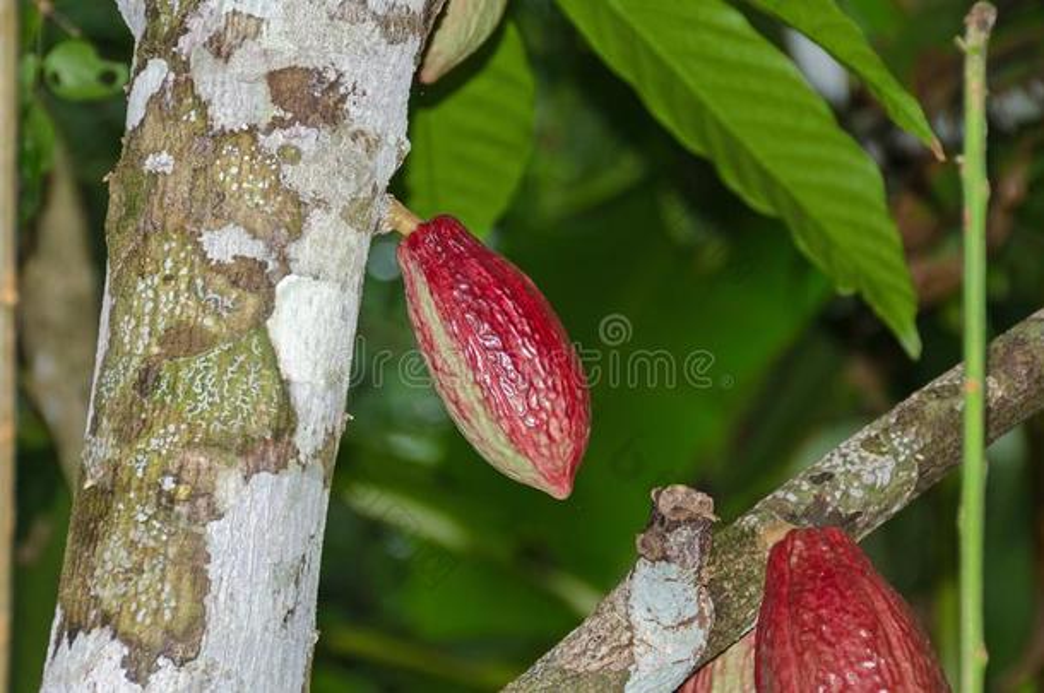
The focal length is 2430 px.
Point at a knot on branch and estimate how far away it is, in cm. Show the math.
Pixel: (678, 527)
Edge pixels: (666, 560), (692, 488)
Size in the image = √((692 - 666)² + (560 - 488)²) = 77 px
Actual size ≈ 3.6 cm
Depth = focal length · actual size / size in the image = 2430 · 3.6 / 77 = 113.6 cm
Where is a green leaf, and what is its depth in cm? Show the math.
Pixel: (473, 139)
Edge pixels: (444, 213), (516, 29)
Size in the image = √((516 - 444)² + (213 - 29)²) = 198 px
Actual size ≈ 13.8 cm
Depth = focal length · actual size / size in the image = 2430 · 13.8 / 198 = 169.4 cm
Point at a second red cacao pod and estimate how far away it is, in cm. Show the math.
Pixel: (495, 356)
Edge pixels: (423, 223), (570, 490)
Size in the image = √((570 - 423)² + (490 - 223)²) = 305 px
Actual size ≈ 15.6 cm
Depth = focal length · actual size / size in the image = 2430 · 15.6 / 305 = 124.3 cm
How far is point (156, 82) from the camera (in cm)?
116.8
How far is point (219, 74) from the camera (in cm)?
116.2
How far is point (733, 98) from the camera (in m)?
1.593
